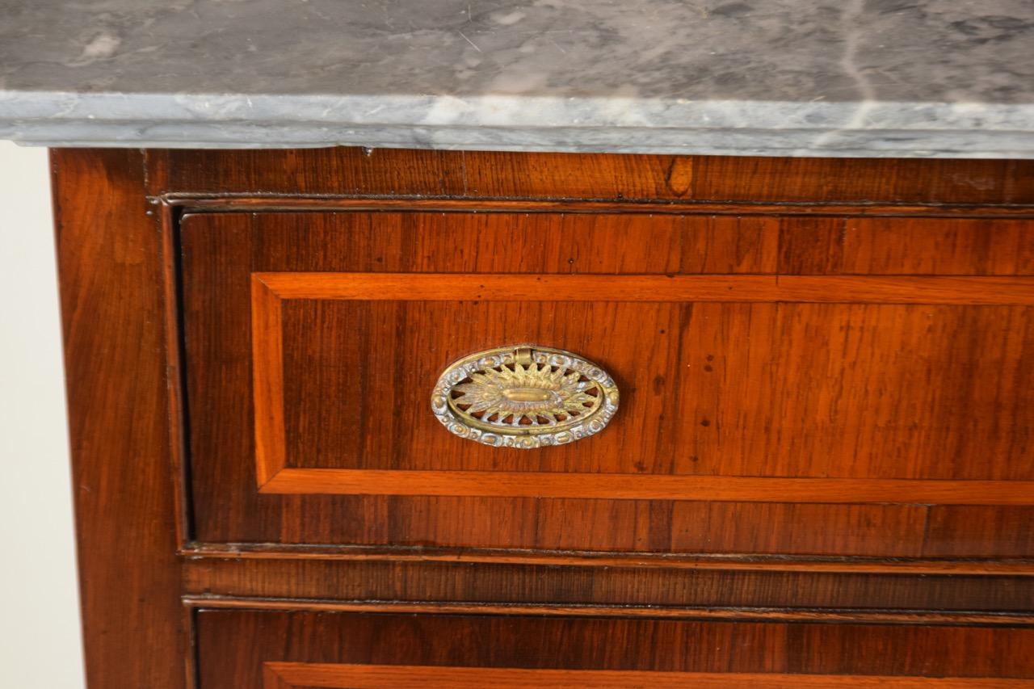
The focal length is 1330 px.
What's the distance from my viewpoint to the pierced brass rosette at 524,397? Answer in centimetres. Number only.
67.8
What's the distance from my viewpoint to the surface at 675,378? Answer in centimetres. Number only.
68.0
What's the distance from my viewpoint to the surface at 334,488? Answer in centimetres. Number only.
69.8
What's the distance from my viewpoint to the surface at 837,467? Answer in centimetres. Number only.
69.0
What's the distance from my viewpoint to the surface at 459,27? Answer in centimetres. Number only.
64.3
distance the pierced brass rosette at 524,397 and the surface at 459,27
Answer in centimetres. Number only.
18.6
